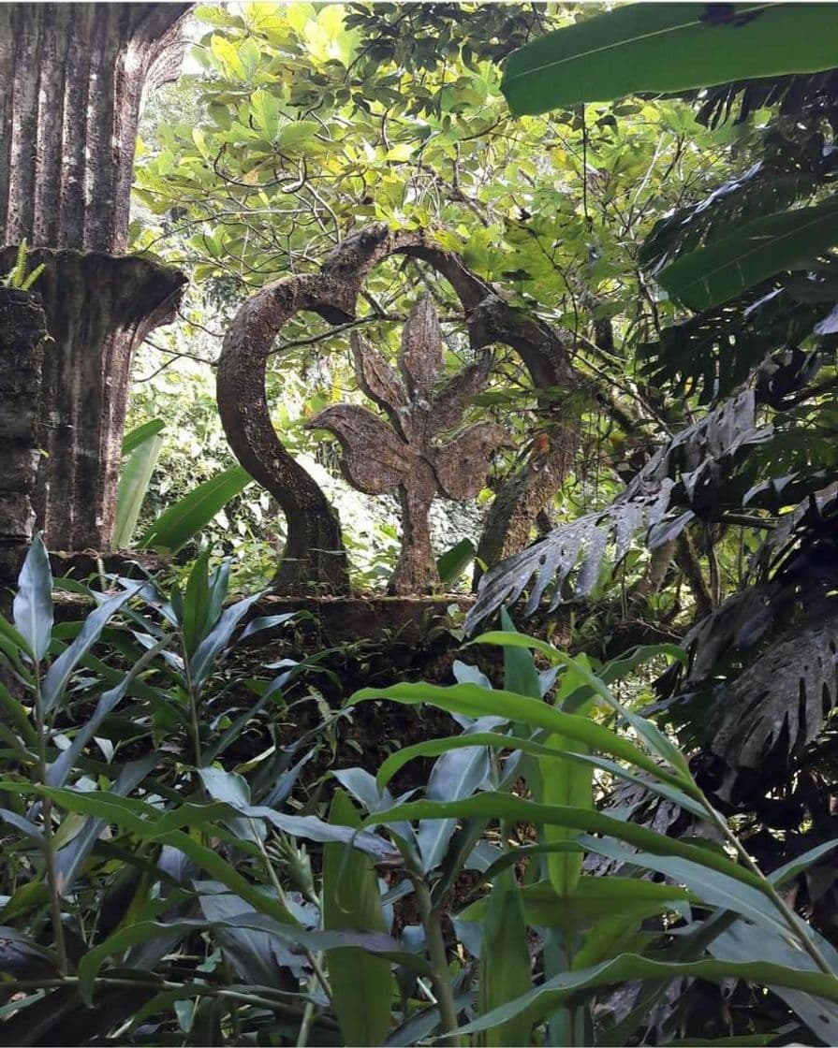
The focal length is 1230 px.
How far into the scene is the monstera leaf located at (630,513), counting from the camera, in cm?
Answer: 205.9
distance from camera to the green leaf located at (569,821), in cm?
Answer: 130.7
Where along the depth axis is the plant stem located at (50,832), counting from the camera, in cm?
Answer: 156.0
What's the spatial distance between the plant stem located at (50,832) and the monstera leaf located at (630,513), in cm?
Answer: 104.4
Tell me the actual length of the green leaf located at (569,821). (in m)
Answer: 0.422
